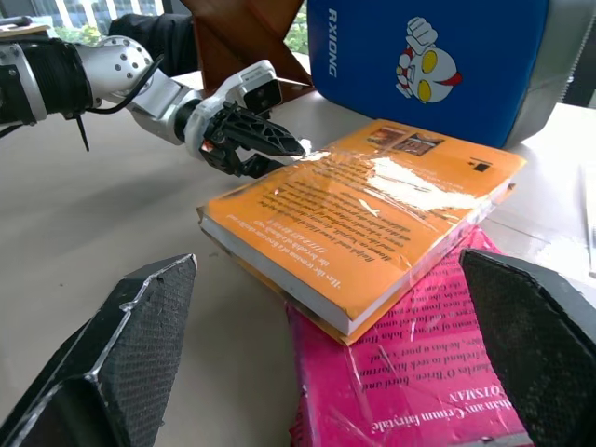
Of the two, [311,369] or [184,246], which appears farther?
[184,246]

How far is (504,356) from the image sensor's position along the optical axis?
80 millimetres

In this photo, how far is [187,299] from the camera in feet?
0.323

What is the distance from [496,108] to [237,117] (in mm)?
264

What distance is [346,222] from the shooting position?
9.28 inches

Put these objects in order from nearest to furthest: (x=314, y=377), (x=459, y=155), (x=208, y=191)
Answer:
(x=314, y=377) → (x=459, y=155) → (x=208, y=191)

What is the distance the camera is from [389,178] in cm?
27.4

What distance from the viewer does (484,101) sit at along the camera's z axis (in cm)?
38.0

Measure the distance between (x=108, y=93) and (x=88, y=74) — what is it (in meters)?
0.022

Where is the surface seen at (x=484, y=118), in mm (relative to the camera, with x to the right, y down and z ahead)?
(204, -111, 390)

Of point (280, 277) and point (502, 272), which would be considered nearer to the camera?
point (502, 272)

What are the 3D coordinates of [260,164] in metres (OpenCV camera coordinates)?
(-0.033, -0.060, 0.374)

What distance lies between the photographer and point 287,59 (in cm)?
58.9

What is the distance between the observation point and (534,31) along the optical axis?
324mm

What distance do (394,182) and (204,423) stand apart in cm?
20.0

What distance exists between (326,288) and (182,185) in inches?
10.20

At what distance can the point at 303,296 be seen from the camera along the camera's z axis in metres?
0.203

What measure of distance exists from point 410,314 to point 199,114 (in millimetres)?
258

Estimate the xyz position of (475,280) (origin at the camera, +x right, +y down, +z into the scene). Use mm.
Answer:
(47, 15, 95)

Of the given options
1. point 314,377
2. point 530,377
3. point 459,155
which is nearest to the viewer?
point 530,377

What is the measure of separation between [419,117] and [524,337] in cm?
41.3

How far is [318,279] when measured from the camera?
19.8 cm

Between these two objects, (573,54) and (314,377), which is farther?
(573,54)
